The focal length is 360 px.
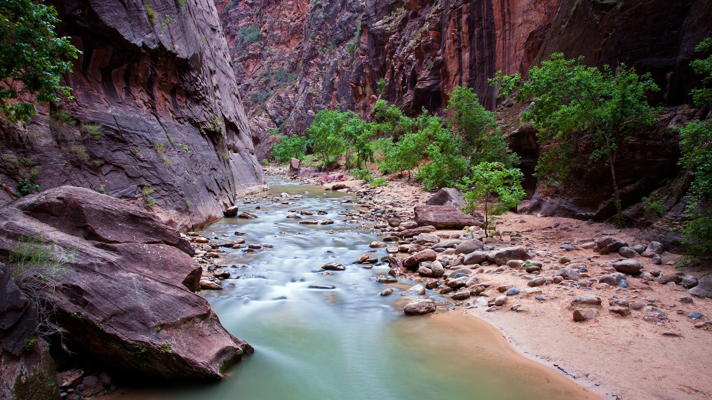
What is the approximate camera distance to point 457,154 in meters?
19.0

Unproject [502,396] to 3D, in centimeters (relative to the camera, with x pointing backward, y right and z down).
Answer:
(-386, 159, 214)

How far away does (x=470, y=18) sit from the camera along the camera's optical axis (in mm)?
30000

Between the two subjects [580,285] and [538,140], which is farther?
[538,140]

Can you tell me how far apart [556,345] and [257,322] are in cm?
447

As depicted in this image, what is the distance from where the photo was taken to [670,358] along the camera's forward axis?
4.02 metres

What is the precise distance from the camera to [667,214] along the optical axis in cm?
750

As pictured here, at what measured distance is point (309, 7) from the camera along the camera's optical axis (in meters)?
77.1

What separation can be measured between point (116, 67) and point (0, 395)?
10.2m

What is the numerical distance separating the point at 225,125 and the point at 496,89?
790 inches

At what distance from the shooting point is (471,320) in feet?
18.6

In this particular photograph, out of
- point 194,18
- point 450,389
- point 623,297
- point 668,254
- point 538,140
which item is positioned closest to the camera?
point 450,389

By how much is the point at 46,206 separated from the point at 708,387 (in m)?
8.45

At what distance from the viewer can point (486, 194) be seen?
10023 mm

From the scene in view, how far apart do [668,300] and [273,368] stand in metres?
5.74

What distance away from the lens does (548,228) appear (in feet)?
33.8

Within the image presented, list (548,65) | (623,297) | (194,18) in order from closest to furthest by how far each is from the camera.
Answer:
(623,297) → (548,65) → (194,18)

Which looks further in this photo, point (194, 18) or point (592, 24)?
point (194, 18)

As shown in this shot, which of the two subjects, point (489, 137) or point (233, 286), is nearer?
point (233, 286)

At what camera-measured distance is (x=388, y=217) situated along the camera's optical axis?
14.8 metres

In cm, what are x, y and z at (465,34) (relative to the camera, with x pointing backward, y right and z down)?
(-3073, 947, -1431)

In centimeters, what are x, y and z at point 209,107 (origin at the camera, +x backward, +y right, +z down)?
(-1641, -678, -427)

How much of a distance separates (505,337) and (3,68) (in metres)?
7.92
